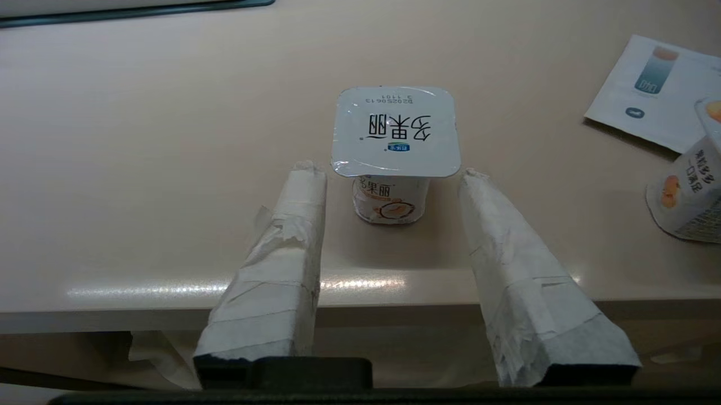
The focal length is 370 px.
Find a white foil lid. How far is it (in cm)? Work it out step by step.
Pixel: (394, 134)
Edges: (334, 131), (456, 132)
Apparent size = √((456 − 334)² + (132 − 131)²) = 122 px
Real size ≈ 6.3 cm
Depth = focal length × real size / apparent size = 370 × 6.3 / 122 = 19.1 cm
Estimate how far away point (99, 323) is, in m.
0.21
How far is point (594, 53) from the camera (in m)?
0.32
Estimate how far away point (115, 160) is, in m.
0.27
